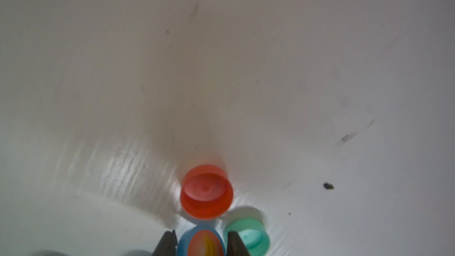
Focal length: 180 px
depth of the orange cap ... 9 centimeters.
